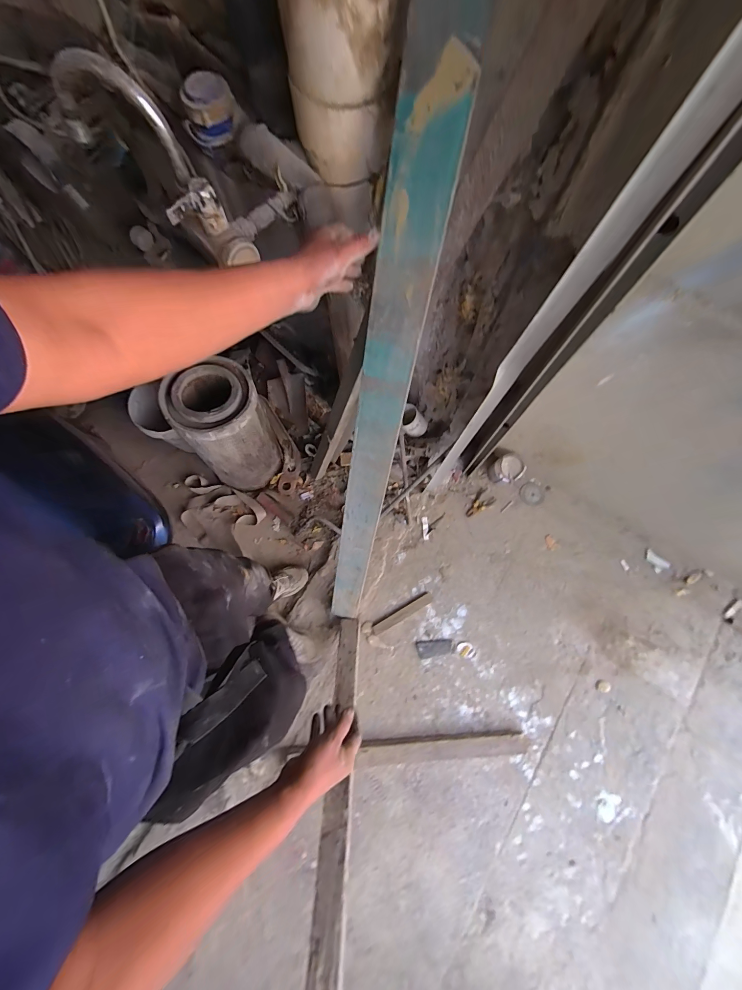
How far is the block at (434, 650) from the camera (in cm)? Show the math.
Edges: (416, 650), (455, 647)
Actual span ~ 15.1 cm
Span in the image = sqrt((455 - 416)**2 + (650 - 647)**2) = 39 px
Focal length ~ 330 px
Depth = focal length * actual span / span in the image = 330 * 15.1 / 39 = 127.8 cm
